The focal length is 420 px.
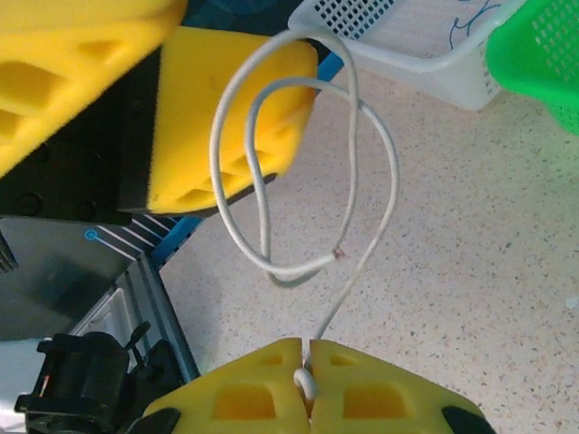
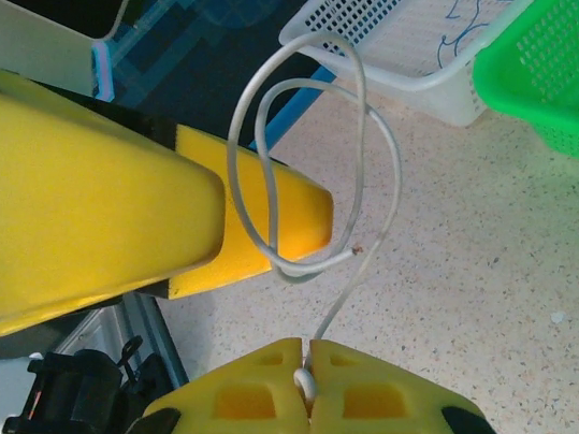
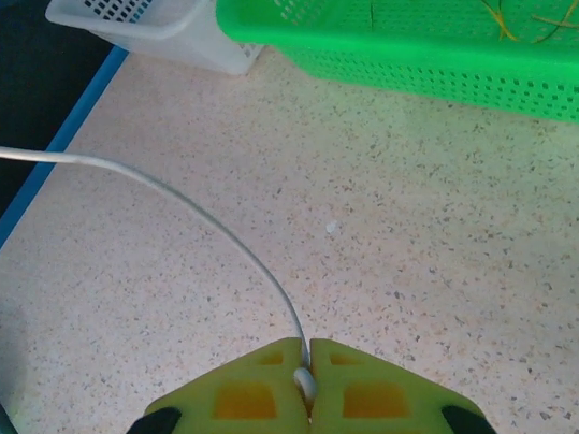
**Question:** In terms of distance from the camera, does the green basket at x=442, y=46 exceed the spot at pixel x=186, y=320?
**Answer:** nope

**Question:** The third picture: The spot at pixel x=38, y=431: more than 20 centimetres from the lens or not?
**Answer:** yep

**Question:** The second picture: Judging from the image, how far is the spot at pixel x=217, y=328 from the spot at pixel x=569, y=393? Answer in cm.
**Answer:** 35.4

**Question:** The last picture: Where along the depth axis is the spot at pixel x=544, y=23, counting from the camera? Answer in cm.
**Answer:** 28.0

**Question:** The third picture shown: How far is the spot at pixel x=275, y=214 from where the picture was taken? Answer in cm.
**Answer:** 34.4

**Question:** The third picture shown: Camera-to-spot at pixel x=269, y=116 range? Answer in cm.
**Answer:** 39.8

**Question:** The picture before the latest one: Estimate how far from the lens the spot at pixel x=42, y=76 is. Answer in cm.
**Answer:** 12.8

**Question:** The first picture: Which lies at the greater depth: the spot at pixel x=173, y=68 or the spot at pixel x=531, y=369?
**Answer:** spot at pixel x=531, y=369

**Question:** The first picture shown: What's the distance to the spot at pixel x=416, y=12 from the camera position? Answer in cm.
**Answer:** 58.4

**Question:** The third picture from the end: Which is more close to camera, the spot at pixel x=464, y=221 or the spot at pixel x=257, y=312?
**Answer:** spot at pixel x=464, y=221

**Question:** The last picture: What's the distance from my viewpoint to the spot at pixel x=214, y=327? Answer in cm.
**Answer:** 32.9

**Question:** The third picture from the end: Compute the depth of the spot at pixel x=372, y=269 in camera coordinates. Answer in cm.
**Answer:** 40.1

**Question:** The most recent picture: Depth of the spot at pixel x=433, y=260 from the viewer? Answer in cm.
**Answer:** 26.2

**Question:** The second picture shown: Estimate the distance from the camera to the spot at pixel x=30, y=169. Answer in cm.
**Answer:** 5.9

